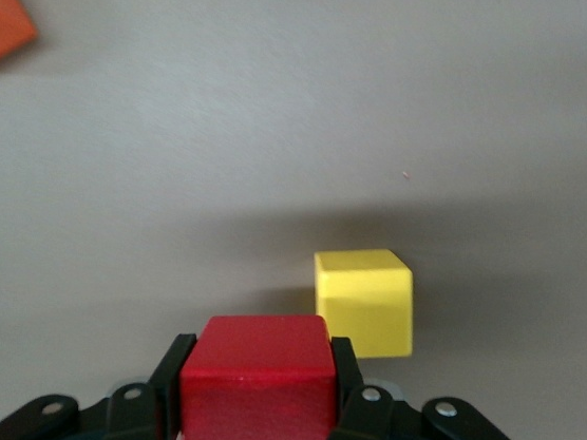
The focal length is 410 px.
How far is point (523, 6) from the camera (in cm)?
24.5
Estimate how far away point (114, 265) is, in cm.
26.5
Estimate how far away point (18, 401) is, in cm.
27.7
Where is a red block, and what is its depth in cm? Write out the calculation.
Pixel: (258, 378)
Opposite edges: (181, 383), (335, 383)
Apparent size = 335 - 181 = 154 px
Real size: about 4.7 cm
Distance from the camera = focal length * real size / apparent size = 410 * 4.7 / 154 = 12.5 cm
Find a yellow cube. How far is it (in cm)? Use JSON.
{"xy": [363, 287], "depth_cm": 21.4}
